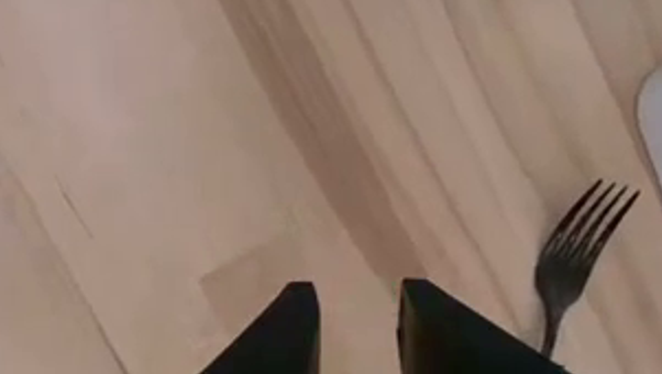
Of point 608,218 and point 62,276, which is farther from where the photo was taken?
point 608,218

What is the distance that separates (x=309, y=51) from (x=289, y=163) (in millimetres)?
50

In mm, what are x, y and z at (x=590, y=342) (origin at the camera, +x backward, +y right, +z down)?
(-344, 123, 74)

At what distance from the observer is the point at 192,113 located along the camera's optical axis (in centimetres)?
30.7

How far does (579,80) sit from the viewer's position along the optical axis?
0.34 m

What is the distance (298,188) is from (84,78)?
4.06 inches

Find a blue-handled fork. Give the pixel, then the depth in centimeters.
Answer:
(577,243), 33.8 centimeters

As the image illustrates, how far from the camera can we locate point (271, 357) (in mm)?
77

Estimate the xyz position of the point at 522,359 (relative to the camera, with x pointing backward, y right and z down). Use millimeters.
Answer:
(-78, 21, 19)

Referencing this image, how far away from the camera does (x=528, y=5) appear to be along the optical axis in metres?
0.33

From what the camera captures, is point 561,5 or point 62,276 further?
point 561,5

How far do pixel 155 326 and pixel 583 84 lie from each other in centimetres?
22.4

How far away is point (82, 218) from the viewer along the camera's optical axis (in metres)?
0.30

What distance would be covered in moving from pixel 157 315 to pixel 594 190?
0.21 m

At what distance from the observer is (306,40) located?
0.31 metres

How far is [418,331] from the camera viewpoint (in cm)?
9.7

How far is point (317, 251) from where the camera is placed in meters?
0.32

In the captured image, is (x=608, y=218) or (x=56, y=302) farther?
(x=608, y=218)
